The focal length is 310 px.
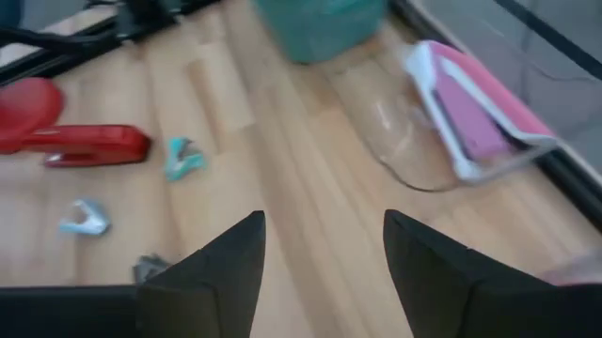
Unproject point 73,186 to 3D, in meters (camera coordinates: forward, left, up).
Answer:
(0.435, 0.324, -0.023)

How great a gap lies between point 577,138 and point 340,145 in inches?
9.59

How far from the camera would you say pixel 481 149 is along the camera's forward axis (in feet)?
0.949

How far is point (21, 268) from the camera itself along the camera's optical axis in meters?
0.390

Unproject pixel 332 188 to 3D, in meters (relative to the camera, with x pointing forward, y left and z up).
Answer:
(0.346, -0.039, -0.020)

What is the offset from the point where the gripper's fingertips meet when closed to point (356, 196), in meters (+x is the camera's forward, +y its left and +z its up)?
(0.226, -0.054, -0.010)

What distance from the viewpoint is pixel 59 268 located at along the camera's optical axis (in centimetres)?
37.7

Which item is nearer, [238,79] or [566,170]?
[566,170]

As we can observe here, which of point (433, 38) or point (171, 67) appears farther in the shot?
point (171, 67)

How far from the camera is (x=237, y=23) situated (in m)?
0.524

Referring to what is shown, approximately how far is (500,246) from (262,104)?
0.323 meters

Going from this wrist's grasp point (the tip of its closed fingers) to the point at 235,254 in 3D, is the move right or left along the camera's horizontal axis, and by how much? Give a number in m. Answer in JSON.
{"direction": "left", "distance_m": 0.025}

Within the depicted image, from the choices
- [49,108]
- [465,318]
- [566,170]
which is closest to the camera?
[465,318]

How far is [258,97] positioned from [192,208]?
179 millimetres

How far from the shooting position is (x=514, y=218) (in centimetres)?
29.1

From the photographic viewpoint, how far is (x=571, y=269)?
26.2 cm

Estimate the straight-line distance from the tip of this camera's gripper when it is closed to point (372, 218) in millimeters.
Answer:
225

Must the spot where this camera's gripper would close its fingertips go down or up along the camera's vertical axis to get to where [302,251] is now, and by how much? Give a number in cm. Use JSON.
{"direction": "down", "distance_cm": 6.7}

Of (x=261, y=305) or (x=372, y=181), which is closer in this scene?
(x=261, y=305)

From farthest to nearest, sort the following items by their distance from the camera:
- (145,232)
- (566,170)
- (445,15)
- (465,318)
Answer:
1. (445,15)
2. (145,232)
3. (566,170)
4. (465,318)

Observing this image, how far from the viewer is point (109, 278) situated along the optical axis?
1.167ft

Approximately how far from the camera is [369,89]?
0.398 m

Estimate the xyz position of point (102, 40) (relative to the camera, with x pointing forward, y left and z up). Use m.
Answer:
(0.559, 0.363, 0.242)

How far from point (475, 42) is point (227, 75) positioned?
35.8 cm

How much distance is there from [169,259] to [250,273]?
12.25 inches

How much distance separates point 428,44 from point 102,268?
46.7 centimetres

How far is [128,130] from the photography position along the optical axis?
40.5 cm
